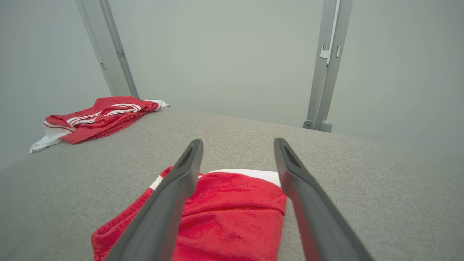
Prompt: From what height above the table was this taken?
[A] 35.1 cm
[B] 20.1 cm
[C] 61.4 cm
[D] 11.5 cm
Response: [B] 20.1 cm

